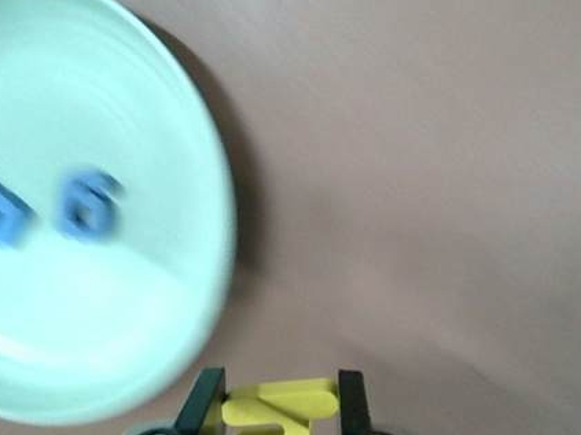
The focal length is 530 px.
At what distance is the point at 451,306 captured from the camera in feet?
0.750

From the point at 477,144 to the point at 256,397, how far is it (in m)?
0.135

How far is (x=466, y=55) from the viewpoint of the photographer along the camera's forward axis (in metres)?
0.209

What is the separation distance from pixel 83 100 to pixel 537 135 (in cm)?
19.6

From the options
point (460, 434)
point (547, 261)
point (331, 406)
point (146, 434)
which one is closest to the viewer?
point (146, 434)

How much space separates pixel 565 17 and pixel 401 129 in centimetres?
7.5

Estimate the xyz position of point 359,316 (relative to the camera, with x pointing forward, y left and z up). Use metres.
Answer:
(0.238, -0.031, -0.044)

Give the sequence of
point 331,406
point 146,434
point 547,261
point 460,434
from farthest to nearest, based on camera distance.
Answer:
point 460,434 → point 547,261 → point 331,406 → point 146,434

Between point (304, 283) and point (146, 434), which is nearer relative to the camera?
point (146, 434)

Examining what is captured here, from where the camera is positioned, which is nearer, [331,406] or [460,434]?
[331,406]

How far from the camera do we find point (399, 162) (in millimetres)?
222

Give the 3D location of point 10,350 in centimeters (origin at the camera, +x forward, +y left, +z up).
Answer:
(26.9, 13.9, -6.6)

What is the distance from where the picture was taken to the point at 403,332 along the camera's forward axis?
23.5cm

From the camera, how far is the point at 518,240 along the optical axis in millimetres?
218

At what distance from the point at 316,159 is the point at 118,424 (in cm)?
16.9

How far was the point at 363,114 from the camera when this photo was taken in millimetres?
222

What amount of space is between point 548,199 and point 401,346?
0.089m

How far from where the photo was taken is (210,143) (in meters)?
0.207

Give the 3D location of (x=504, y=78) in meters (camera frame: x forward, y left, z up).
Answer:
(0.208, -0.086, 0.055)

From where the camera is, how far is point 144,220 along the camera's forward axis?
24.5 cm

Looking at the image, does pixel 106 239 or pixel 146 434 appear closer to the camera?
pixel 146 434

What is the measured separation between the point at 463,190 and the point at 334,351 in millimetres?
93

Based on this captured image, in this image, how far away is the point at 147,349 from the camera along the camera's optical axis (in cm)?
24.6
